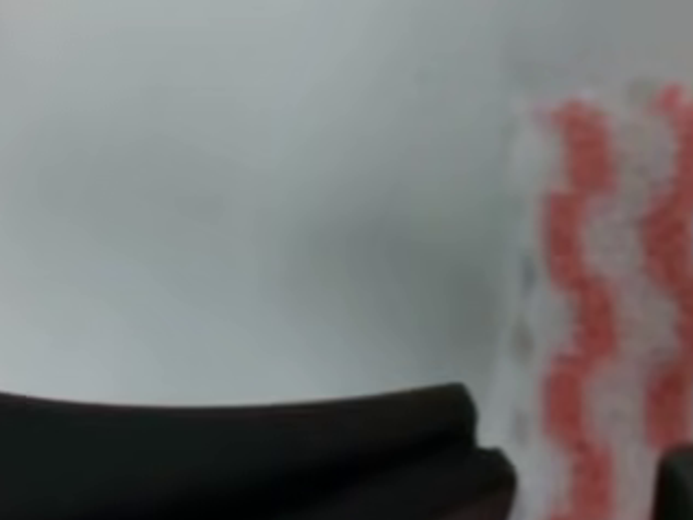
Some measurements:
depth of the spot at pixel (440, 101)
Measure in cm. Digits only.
20
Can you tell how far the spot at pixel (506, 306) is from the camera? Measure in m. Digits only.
0.20
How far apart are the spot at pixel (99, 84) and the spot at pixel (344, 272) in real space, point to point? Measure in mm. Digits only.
60
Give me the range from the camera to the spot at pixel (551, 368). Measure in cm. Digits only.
19
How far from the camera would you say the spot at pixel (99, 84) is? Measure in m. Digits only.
0.23
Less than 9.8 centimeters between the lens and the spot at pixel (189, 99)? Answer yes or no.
No
